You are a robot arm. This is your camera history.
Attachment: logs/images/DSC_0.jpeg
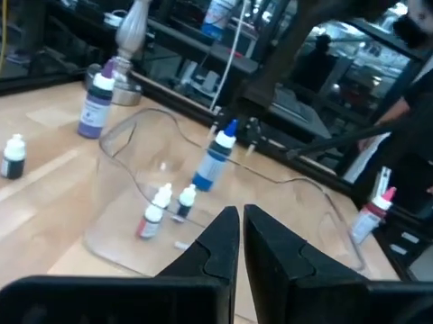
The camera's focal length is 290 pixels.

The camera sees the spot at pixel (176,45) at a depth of 106.0 cm.
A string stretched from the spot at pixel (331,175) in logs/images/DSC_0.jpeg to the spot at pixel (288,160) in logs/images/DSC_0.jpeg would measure 13.7 cm.
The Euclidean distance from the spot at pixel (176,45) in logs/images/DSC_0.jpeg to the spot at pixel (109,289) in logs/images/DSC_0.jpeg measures 112.5 cm.
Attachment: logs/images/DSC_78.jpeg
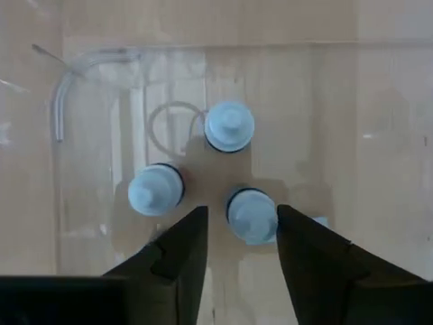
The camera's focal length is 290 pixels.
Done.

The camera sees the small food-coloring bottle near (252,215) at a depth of 9.9 cm.
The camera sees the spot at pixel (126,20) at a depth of 14.1 cm.
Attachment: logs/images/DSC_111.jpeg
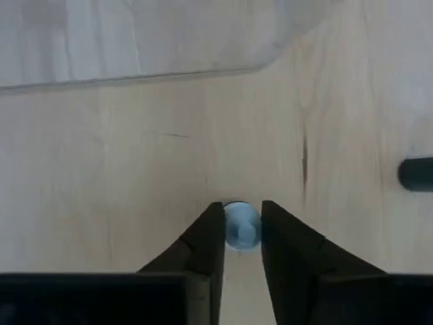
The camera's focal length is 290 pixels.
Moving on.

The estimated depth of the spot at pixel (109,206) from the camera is 13.4 cm.
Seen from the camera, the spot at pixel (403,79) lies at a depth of 16.3 cm.
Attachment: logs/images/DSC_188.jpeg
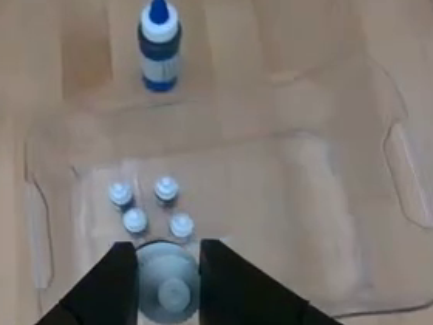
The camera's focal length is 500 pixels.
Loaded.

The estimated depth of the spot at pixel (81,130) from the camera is 44.5 cm.
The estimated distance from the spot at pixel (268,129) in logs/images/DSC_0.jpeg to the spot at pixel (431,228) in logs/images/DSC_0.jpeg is 52.7 cm.
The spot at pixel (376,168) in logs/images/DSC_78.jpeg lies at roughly 14.2 cm from the camera.
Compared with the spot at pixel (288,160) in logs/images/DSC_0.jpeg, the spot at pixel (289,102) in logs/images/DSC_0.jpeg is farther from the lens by 49.1 cm.
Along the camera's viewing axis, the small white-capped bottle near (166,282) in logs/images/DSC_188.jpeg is 10.4 cm out.
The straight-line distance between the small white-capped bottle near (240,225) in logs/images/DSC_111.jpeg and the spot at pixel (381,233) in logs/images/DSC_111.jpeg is 9.6 cm.
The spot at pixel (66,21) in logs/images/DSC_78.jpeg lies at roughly 14.0 cm from the camera.
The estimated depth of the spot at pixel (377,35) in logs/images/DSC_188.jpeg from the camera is 50.2 cm.
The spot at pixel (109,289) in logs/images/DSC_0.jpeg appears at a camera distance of 3.3 cm.
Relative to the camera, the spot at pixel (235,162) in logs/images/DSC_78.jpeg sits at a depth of 14.1 cm.
